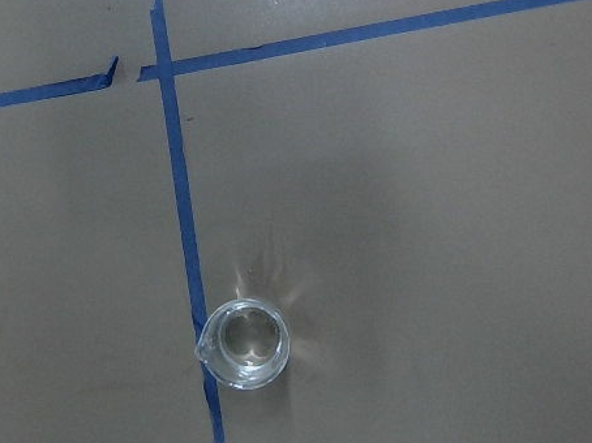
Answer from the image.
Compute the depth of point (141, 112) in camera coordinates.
~40.9 centimetres
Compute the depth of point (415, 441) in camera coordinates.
~39.2 centimetres
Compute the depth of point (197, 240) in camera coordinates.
~40.3 centimetres
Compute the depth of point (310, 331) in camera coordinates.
~39.7 centimetres
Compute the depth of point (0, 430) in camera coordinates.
~39.7 centimetres
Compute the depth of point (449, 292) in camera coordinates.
~39.8 centimetres
